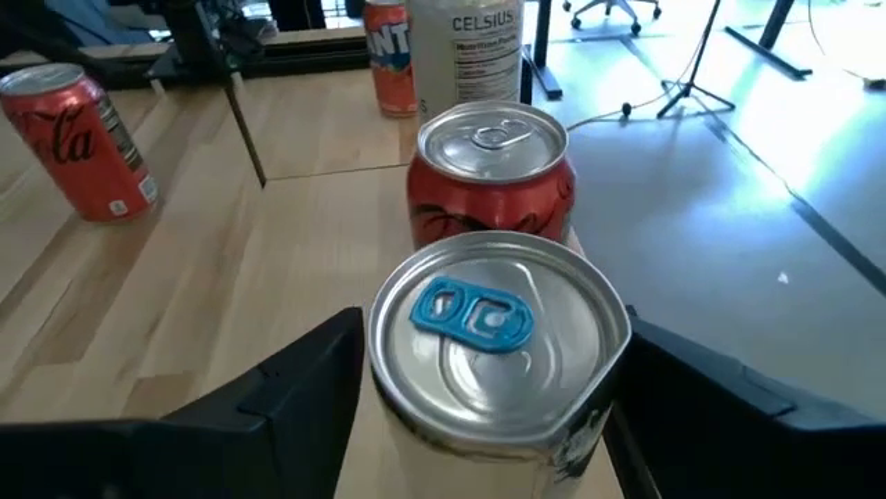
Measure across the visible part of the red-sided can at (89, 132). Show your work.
Real size: about 6.8 cm
Edges: (43, 165), (117, 114)
Size in the image = sqrt((117 - 43)^2 + (165 - 114)^2) = 90 px
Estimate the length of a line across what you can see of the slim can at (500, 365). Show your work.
Real size: about 4.7 cm
Edges: (371, 365), (616, 365)
Size in the image = 616 - 371 = 245 px
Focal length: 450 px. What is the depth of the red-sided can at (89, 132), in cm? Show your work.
Depth = focal length * real size / size in the image = 450 * 6.8 / 90 = 34.0 cm
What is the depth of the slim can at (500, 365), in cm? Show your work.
Depth = focal length * real size / size in the image = 450 * 4.7 / 245 = 8.6 cm
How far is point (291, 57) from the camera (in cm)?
64.5
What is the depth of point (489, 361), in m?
0.09
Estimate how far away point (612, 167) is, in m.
1.94
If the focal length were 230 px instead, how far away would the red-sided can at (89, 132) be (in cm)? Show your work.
Depth = focal length * real size / size in the image = 230 * 6.8 / 90 = 17.4 cm
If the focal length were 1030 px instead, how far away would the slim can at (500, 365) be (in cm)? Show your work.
Depth = focal length * real size / size in the image = 1030 * 4.7 / 245 = 19.8 cm
